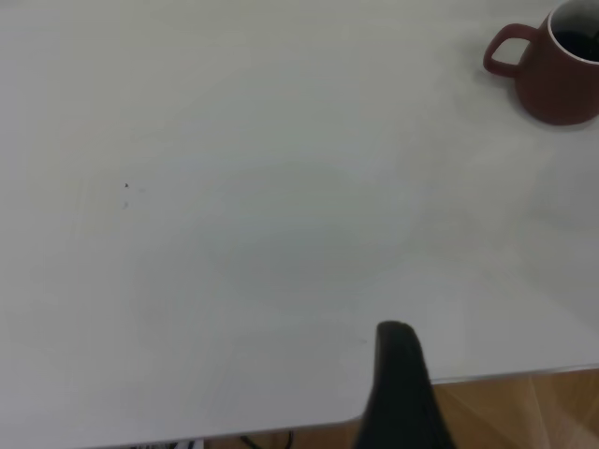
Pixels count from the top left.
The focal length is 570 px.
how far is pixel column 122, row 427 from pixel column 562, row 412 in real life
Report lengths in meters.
It comes to 1.012m.
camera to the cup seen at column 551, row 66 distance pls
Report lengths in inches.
The depth is 20.1in.
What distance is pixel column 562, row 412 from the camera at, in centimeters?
The depth is 118.1cm.
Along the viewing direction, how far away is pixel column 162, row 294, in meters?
Around 0.498m.
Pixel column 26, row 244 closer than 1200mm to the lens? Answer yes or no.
yes
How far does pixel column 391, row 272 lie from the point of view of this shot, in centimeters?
Estimated at 50.1cm.
